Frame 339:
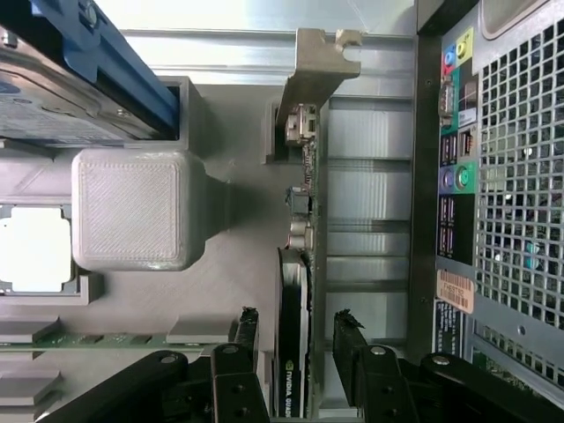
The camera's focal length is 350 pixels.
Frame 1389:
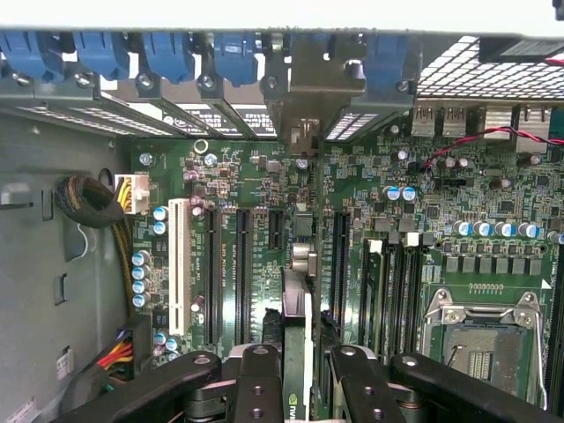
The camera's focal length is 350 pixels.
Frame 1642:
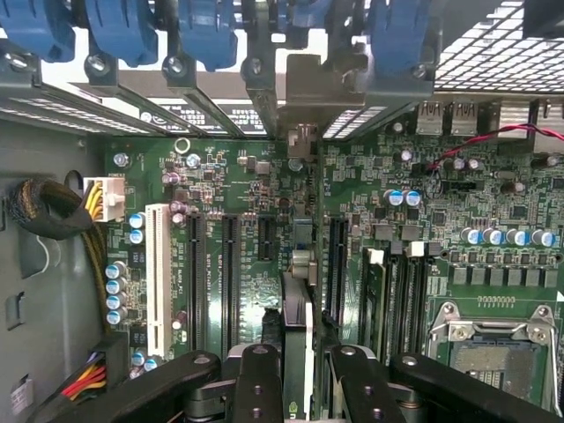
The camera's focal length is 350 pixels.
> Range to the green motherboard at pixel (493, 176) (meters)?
about 0.197 metres
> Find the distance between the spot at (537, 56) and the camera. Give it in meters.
about 0.114 metres
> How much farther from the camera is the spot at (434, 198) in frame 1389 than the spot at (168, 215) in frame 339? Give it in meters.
0.140 metres
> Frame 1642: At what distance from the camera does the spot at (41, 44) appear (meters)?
about 0.079 metres
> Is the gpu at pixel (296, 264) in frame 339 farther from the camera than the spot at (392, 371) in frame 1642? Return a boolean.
true
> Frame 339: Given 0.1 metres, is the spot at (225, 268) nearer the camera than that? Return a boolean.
false
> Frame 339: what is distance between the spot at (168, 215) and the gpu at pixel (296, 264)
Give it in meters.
about 0.081 metres
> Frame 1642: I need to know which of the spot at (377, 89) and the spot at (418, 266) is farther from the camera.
the spot at (418, 266)
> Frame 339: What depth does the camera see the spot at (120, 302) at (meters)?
about 0.220 metres
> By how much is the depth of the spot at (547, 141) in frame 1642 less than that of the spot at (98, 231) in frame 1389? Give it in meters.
0.038 metres
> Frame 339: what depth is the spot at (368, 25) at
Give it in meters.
about 0.223 metres
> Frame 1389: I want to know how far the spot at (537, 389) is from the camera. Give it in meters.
about 0.227 metres
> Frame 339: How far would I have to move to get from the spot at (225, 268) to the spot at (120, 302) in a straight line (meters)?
about 0.070 metres
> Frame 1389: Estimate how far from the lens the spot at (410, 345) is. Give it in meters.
about 0.227 metres
